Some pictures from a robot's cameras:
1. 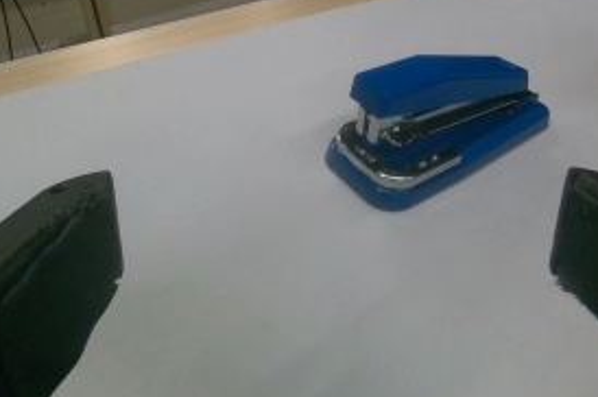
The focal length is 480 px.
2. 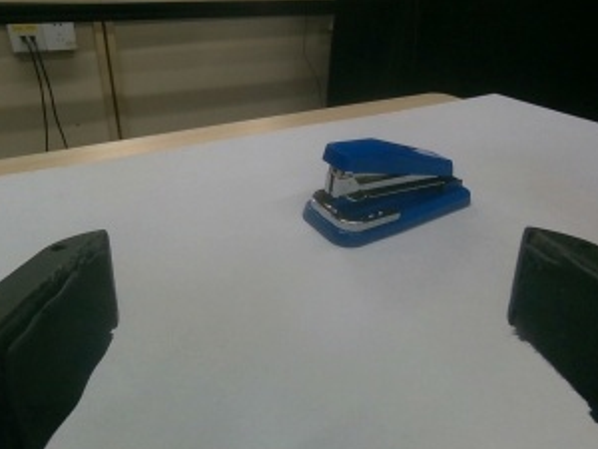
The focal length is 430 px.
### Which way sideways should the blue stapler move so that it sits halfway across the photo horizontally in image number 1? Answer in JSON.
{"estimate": "left"}

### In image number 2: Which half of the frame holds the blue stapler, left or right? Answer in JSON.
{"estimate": "right"}

